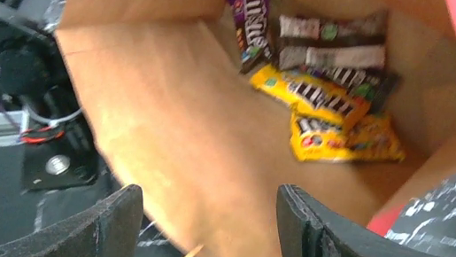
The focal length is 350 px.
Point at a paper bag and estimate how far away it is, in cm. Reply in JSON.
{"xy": [184, 129], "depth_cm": 31.8}
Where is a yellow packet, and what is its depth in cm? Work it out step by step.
Position in the image: (315, 97)
Opposite edges: (256, 72), (363, 116)
Size in the image = √((363 − 256)² + (116 − 72)²) = 116 px
Real size ≈ 12.6 cm
Distance = focal length × real size / size in the image = 350 × 12.6 / 116 = 38.0 cm
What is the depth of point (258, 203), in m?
0.293
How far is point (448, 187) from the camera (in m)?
0.366
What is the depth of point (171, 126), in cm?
31.1
